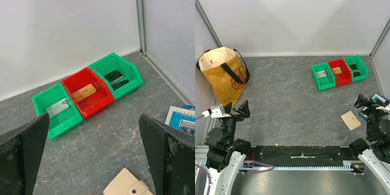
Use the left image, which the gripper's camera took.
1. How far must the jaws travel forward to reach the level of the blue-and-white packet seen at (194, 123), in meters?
0.119 m.
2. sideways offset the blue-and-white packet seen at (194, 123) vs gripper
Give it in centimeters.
25.2 cm right.
